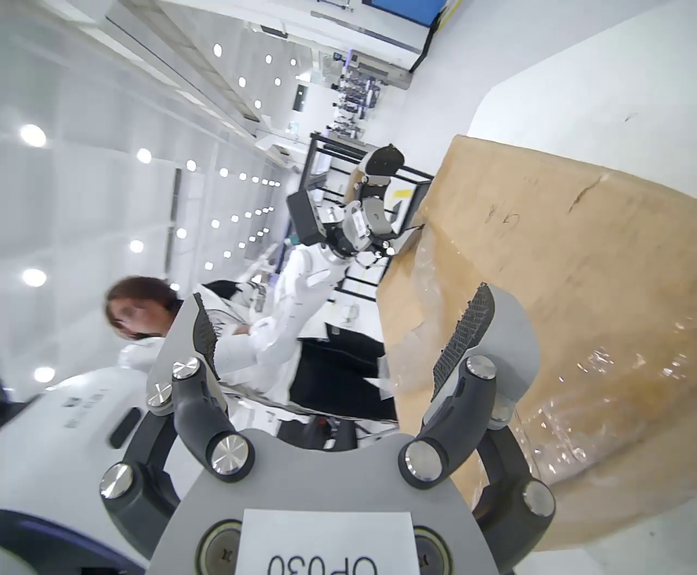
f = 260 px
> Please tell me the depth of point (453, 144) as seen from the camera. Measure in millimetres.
Around 293 mm.
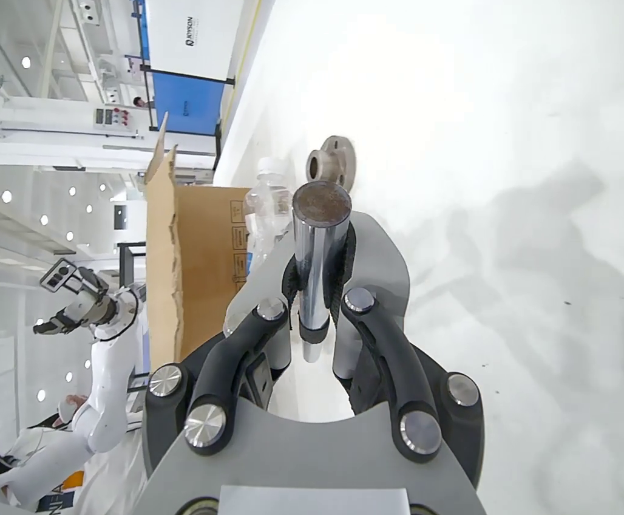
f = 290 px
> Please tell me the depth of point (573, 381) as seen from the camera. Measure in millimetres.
Around 100 mm.
